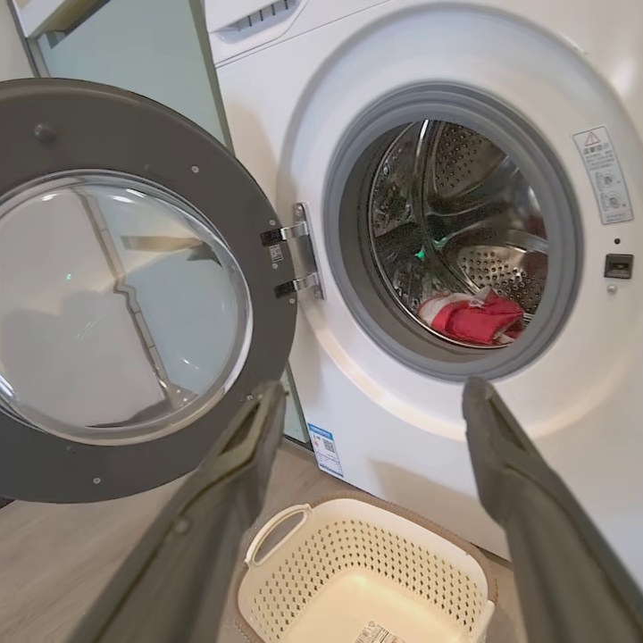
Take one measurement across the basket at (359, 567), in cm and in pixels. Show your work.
True size ≈ 29.6 cm
Endpoints: (246, 567), (488, 567)
Apparent size = 488 − 246 = 242 px
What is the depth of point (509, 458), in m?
0.08
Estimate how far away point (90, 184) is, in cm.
42.5
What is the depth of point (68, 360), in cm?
45.3
